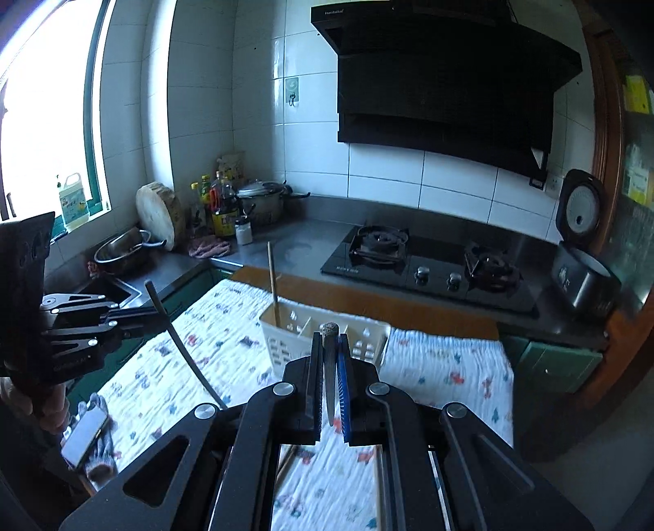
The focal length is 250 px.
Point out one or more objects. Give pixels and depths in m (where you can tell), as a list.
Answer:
- basket (295, 346): 0.361 m
- phone (84, 435)
- sink (110, 286): 0.709 m

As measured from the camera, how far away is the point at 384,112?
799 mm

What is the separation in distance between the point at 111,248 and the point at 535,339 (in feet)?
5.054

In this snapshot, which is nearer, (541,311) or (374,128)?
(541,311)

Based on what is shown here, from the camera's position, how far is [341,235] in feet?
3.465

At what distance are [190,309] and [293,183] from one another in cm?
84.3

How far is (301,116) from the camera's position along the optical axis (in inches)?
39.53

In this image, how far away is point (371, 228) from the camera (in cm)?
98.6

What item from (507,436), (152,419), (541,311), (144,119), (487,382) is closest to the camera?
(507,436)

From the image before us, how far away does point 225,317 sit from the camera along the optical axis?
0.587m

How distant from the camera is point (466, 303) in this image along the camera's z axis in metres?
0.665

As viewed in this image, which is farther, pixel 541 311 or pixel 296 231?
pixel 296 231

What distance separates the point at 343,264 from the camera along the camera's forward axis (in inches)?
33.03

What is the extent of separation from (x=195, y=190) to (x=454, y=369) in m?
1.172

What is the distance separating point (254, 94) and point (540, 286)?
158.6cm

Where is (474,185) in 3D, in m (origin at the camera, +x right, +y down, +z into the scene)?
(0.632, -0.395, 0.883)

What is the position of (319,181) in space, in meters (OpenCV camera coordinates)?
(-0.030, -0.465, 1.152)

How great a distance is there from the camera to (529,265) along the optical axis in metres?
0.863
